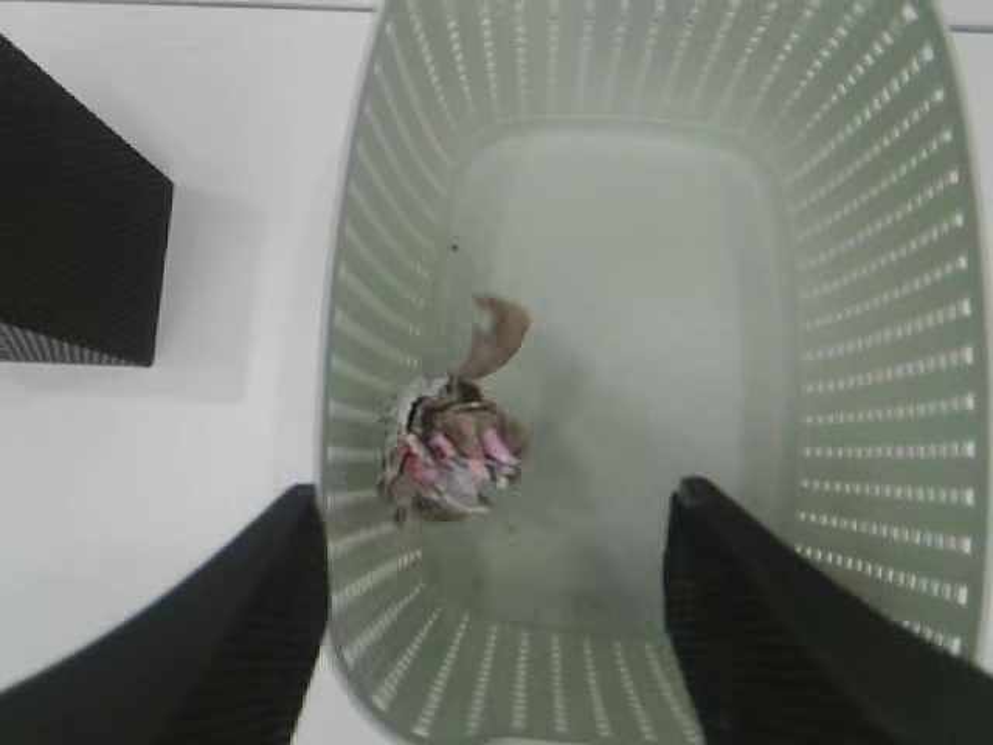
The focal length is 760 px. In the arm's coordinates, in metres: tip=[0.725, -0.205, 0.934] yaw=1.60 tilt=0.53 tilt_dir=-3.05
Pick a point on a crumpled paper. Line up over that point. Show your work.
Crumpled paper: at (450, 452)
Going straight down, the gripper lands at: (501, 460)
Error right in the picture ~ -0.015 m
Error up in the picture ~ 0.004 m
Picture right, in the arm's axes = (cos(yaw), sin(yaw)) = (cos(1.60), sin(1.60)) = (-0.029, 1.000)
Picture up, in the arm's axes = (-sin(yaw), cos(yaw)) = (-1.000, -0.029)
Move = error right * picture right + error up * picture up = -0.015 * (-0.029, 1.000) + 0.004 * (-1.000, -0.029) = (-0.004, -0.015) m
Target = tip + move = (0.725, -0.205) + (-0.004, -0.015) = (0.721, -0.220) m
Length of the move = sqrt((-0.004)**2 + (-0.015)**2) = 0.016 m
Lined up before moving (within 0.02 m)? 0.016 < 0.02, so yes
